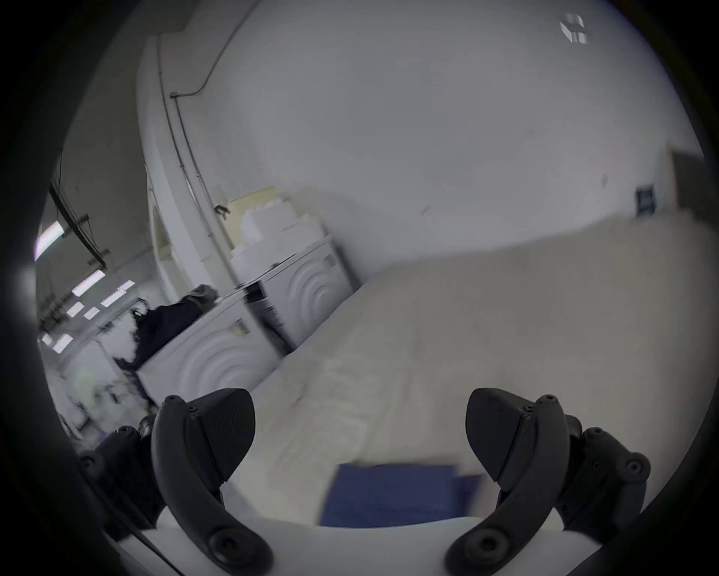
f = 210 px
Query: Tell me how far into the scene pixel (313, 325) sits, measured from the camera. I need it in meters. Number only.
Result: 1.089
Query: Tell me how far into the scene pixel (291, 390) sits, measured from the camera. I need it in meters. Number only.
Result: 0.615
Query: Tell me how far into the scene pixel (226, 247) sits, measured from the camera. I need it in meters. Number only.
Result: 1.567
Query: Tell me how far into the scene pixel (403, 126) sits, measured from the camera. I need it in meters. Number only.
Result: 0.844
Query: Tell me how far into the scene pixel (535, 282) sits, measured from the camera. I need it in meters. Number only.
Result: 0.525
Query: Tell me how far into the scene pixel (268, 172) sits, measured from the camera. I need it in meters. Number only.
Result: 1.407
